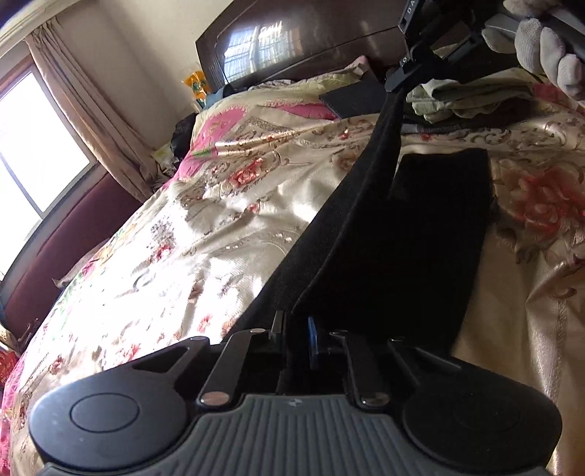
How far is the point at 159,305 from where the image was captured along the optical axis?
38.9 cm

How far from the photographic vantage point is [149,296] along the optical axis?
17.19 inches

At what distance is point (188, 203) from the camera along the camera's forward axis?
656mm

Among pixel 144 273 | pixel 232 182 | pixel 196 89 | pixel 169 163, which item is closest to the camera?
pixel 144 273

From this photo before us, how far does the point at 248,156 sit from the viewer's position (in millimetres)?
672

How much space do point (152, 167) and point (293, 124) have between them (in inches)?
67.71

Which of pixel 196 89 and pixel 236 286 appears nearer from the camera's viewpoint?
pixel 236 286

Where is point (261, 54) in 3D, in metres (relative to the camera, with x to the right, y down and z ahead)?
(-0.135, -0.825, 0.905)

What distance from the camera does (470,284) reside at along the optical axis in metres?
0.171

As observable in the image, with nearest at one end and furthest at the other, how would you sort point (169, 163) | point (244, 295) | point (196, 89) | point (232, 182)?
point (244, 295) → point (232, 182) → point (196, 89) → point (169, 163)

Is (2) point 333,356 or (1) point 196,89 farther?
(1) point 196,89

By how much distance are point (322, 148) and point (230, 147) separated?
13.67 inches

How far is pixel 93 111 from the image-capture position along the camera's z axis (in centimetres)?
144.7

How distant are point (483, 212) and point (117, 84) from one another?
2.497 m

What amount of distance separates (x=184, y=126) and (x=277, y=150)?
4.123 ft

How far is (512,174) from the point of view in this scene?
194 mm

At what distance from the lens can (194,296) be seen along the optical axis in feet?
1.165

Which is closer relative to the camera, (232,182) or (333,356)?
(333,356)

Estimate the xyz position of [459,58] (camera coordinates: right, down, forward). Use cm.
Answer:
(13.9, -16.4, 15.4)

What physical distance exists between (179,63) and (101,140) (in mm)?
818

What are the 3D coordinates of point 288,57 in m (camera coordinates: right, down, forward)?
(-0.023, -0.746, 0.842)

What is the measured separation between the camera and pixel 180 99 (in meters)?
1.750

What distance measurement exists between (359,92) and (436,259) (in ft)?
1.823
